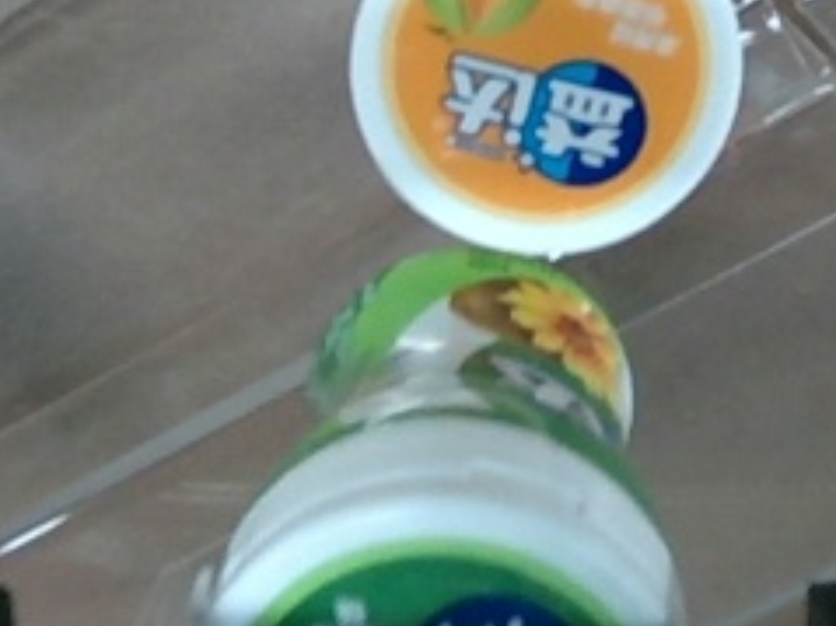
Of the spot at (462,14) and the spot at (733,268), the spot at (733,268) is lower.
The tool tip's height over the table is 21.7 centimeters.
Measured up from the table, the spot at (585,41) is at 17.0 centimeters.
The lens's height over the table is 35.4 centimeters.
